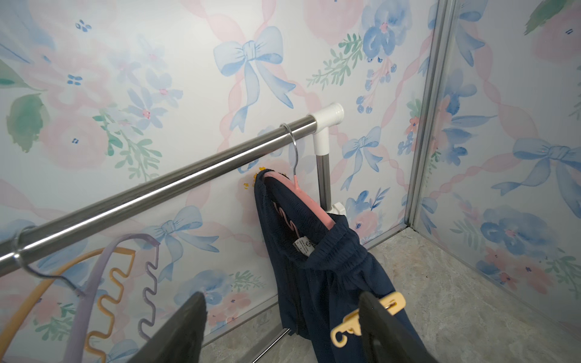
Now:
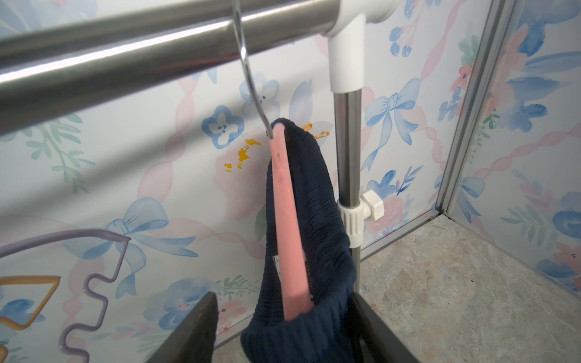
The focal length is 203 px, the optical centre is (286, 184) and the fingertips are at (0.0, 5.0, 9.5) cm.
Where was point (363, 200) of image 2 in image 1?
[335, 207]
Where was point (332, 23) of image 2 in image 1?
[314, 130]
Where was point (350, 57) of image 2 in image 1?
[322, 141]
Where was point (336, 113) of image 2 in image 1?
[317, 163]
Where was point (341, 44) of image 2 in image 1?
[318, 136]
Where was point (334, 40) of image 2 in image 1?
[315, 135]
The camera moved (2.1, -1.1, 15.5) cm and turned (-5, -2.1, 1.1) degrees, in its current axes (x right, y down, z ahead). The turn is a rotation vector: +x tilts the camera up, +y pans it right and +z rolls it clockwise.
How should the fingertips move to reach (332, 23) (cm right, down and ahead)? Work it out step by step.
Match in image 1: (314, 130)
Lens distortion: small
Without the rotation = (314, 130) rotated by (5, 2.1, -1.1) degrees = (321, 110)
Parallax in y = 110 - 23 = 87 px
Pixels from centre = 110 - 184 = -74 px
Depth = (focal length * move down - pixels from centre * move ahead) / parallax = (203 * (-1.1) - (-74) * 15.5) / 87 = (-223.3 - (-1147)) / 87 = 923.7 / 87 = 10.6 cm
Right of the camera ≈ 2.4 cm
Down from the camera ≈ -7.9 cm
Offset = (right, down, depth) - fingertips = (2.4, -7.9, 10.6) - (0.0, 5.0, 9.5) = (2.4, -12.9, 1.1) cm
Is that point where the fingertips would close? no
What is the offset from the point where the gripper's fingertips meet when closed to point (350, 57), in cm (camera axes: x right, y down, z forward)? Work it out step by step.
Match in image 1: (322, 141)
Lens distortion: small
Without the rotation = (322, 141) rotated by (5, 2.1, -1.1) degrees = (330, 121)
Parallax in y = 121 - 57 = 64 px
Pixels from centre = 121 - 184 = -63 px
Depth = (focal length * move down - pixels from centre * move ahead) / parallax = (203 * (-1.1) - (-63) * 15.5) / 64 = (-223.3 - (-976.5)) / 64 = 753.2 / 64 = 11.8 cm
Right of the camera ≈ 3.8 cm
Down from the camera ≈ -6.9 cm
Offset = (right, down, depth) - fingertips = (3.8, -6.9, 11.8) - (0.0, 5.0, 9.5) = (3.8, -11.9, 2.3) cm
Is that point where the fingertips would close? no
